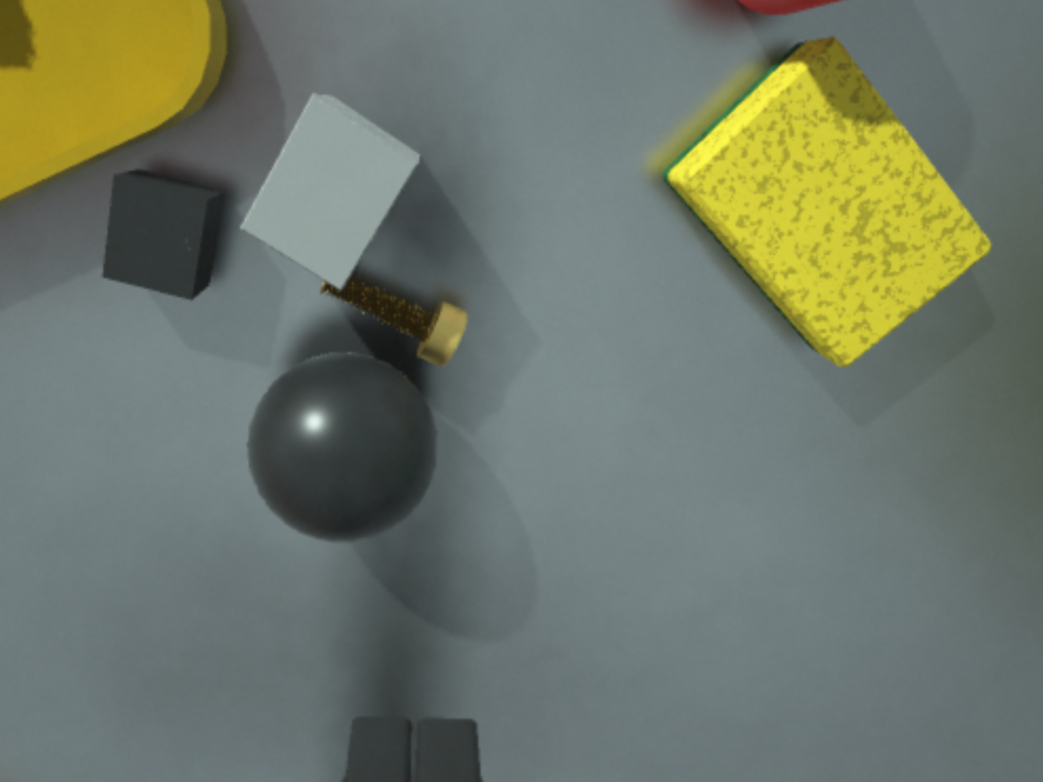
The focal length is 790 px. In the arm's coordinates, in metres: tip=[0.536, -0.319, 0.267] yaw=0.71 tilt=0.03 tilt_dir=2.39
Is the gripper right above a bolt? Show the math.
Bolt: at (414, 319)
Going straight down, the gripper lands at: (424, 325)
Gap right in the picture ≈ -0.003 m
Gap up in the picture ≈ 0.003 m
Picture right, in the arm's axes = (cos(yaw), sin(yaw)) = (cos(0.71), sin(0.71)) = (0.758, 0.652)
Picture up, in the arm's axes = (-sin(yaw), cos(yaw)) = (-0.652, 0.758)
Move = gap right × picture right + gap up × picture up = -0.003 × (0.758, 0.652) + 0.003 × (-0.652, 0.758) = (-0.004, 0.000) m
Goal = tip + move = (0.536, -0.319) + (-0.004, 0.000) = (0.532, -0.319) m
Length of the move = √((-0.004)² + 0.000²) = 0.004 m
Lined up (within 0.02 m)? 0.004 < 0.02, so yes
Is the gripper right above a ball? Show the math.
Ball: at (342, 447)
Going straight down, the gripper lands at: (424, 325)
Gap right in the picture ≈ -0.025 m
Gap up in the picture ≈ -0.027 m
Picture right, in the arm's axes = (cos(yaw), sin(yaw)) = (cos(0.71), sin(0.71)) = (0.758, 0.652)
Picture up, in the arm's axes = (-sin(yaw), cos(yaw)) = (-0.652, 0.758)
Move = gap right × picture right + gap up × picture up = -0.025 × (0.758, 0.652) + (-0.027) × (-0.652, 0.758) = (-0.001, -0.037) m
Goal = tip + move = (0.536, -0.319) + (-0.001, -0.037) = (0.535, -0.356) m
Length of the move = √((-0.001)² + (-0.037)²) = 0.037 m
Lined up (within 0.02 m)? 0.037 ≥ 0.02, so no
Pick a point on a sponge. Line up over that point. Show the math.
Sponge: at (827, 203)
Going straight down, the gripper lands at: (424, 325)
Gap right in the picture ≈ 0.135 m
Gap up in the picture ≈ 0.046 m
Picture right, in the arm's axes = (cos(yaw), sin(yaw)) = (cos(0.71), sin(0.71)) = (0.758, 0.652)
Picture up, in the arm's axes = (-sin(yaw), cos(yaw)) = (-0.652, 0.758)
Move = gap right × picture right + gap up × picture up = 0.135 × (0.758, 0.652) + 0.046 × (-0.652, 0.758) = (0.072, 0.123) m
Goal = tip + move = (0.536, -0.319) + (0.072, 0.123) = (0.608, -0.196) m
Length of the move = √(0.072² + 0.123²) = 0.143 m
Lined up before moving (within 0.02 m)? 0.143 ≥ 0.02, so no
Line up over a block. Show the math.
Block: at (329, 190)
Going straight down, the gripper lands at: (424, 325)
Gap right in the picture ≈ -0.029 m
Gap up in the picture ≈ 0.051 m
Picture right, in the arm's axes = (cos(yaw), sin(yaw)) = (cos(0.71), sin(0.71)) = (0.758, 0.652)
Picture up, in the arm's axes = (-sin(yaw), cos(yaw)) = (-0.652, 0.758)
Move = gap right × picture right + gap up × picture up = -0.029 × (0.758, 0.652) + 0.051 × (-0.652, 0.758) = (-0.055, 0.020) m
Goal = tip + move = (0.536, -0.319) + (-0.055, 0.020) = (0.481, -0.299) m
Length of the move = √((-0.055)² + 0.020²) = 0.059 m
Lined up before moving (within 0.02 m)? 0.059 ≥ 0.02, so no
